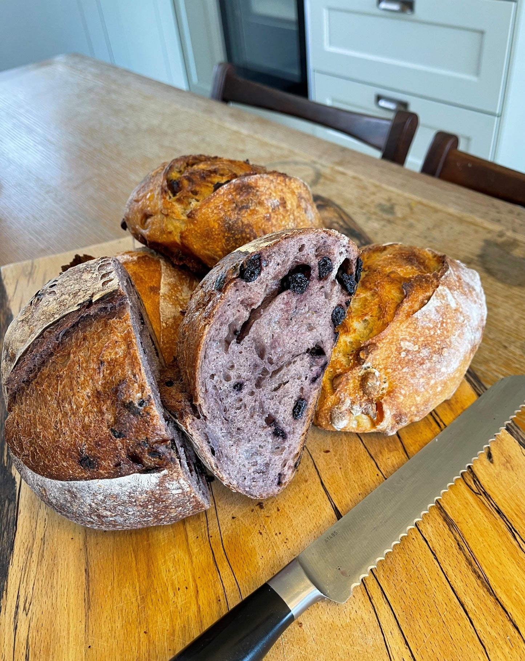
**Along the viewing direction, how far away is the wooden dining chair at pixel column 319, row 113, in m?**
About 1.67 meters.

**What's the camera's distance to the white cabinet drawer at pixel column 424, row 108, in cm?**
The white cabinet drawer at pixel column 424, row 108 sits about 207 centimeters away.

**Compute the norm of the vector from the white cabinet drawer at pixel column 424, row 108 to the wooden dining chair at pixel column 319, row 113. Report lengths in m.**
Estimated: 0.52 meters.

